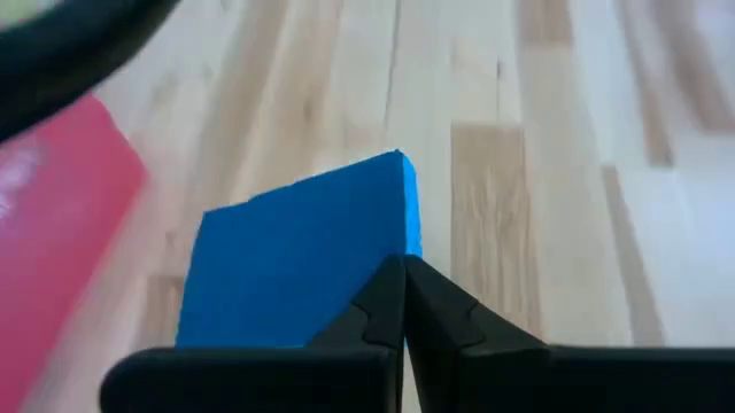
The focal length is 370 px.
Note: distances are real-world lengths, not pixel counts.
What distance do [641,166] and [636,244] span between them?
5.2 centimetres

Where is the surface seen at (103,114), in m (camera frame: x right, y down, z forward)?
(-0.150, -0.054, 0.208)

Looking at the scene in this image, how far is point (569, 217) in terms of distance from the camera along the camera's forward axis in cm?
20.9

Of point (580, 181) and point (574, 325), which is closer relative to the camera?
point (574, 325)

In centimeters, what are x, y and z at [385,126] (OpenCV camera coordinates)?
(1.0, -5.5, 24.5)

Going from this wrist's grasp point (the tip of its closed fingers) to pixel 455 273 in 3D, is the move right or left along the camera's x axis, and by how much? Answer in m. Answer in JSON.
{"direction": "right", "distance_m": 0.036}

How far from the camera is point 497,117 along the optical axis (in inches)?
9.52

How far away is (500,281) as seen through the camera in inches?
7.75

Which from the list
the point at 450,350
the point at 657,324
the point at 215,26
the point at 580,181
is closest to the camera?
the point at 450,350

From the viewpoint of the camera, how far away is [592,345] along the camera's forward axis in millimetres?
187

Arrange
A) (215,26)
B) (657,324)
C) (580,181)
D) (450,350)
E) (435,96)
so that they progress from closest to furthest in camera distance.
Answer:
(450,350), (657,324), (580,181), (435,96), (215,26)

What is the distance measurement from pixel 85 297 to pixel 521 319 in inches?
9.41

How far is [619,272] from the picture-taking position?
0.637ft

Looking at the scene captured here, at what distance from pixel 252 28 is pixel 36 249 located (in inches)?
8.34

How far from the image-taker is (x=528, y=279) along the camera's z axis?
0.644ft

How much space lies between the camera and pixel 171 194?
0.234 meters

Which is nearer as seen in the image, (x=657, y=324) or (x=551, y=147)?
(x=657, y=324)

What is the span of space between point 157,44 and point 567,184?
1.045 ft

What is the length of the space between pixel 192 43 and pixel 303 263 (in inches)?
9.87

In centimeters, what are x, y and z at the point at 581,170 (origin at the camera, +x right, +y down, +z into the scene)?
(12.7, -2.4, 22.2)

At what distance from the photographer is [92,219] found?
206 mm

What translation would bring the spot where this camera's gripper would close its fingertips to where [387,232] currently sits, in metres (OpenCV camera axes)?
(-0.004, -0.012, 0.009)

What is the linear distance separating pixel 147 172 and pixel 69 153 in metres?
0.046

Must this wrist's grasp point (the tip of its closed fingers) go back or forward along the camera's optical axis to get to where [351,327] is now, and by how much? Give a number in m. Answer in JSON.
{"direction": "back", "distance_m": 0.045}

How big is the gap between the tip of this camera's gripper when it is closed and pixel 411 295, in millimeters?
25

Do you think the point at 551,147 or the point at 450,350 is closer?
the point at 450,350

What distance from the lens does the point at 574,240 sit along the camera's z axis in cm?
20.4
